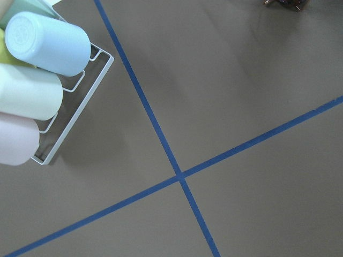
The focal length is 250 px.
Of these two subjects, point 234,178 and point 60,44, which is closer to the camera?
point 60,44

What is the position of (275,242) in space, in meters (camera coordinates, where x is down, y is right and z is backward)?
(0.170, 0.156, -0.373)

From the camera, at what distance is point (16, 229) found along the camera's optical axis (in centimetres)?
44.0

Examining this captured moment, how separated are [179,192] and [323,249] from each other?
0.740 ft

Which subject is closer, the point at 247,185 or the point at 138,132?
the point at 247,185

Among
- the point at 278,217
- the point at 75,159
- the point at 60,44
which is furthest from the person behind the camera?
the point at 75,159

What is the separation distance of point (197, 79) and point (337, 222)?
11.92 inches

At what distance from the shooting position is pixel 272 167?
385 millimetres

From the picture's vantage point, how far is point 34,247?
431mm

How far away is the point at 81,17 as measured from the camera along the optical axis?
0.465m

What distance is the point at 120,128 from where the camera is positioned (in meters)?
0.430

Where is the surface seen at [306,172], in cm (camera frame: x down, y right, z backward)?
(6.4, 20.3, -37.7)

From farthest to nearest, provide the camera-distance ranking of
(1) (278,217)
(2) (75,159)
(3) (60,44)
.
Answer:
(2) (75,159), (1) (278,217), (3) (60,44)

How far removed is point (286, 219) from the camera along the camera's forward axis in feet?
1.228

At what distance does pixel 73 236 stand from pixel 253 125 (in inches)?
13.90

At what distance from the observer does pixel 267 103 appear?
1.301ft

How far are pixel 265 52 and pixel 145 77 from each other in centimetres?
20.3

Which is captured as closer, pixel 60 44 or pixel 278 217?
pixel 60 44

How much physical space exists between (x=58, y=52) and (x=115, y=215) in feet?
0.882

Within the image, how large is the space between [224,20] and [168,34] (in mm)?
98

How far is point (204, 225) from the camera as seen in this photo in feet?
1.284

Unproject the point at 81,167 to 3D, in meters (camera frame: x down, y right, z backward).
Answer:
(0.066, -0.157, -0.434)

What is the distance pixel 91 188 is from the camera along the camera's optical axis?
16.80 inches
